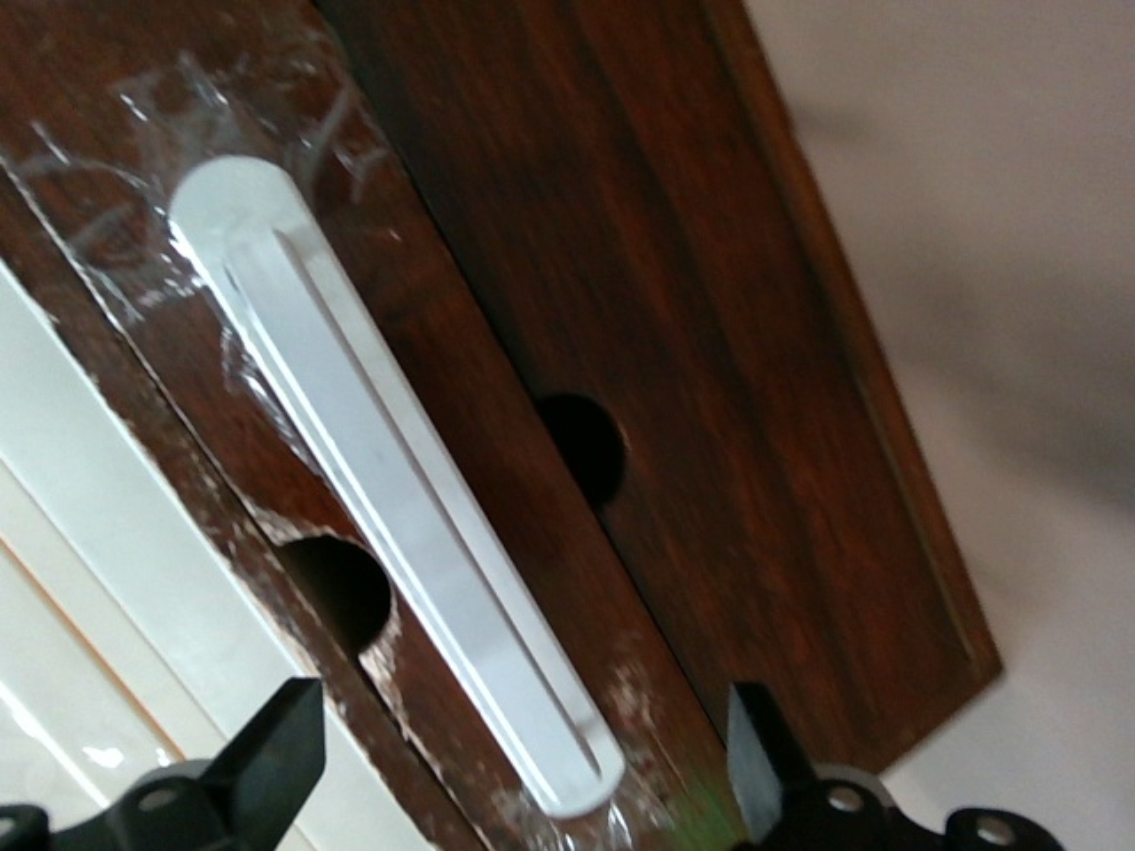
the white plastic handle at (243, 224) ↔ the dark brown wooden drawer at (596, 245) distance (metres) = 0.098
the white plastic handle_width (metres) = 0.029
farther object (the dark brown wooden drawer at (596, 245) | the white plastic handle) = dark brown wooden drawer
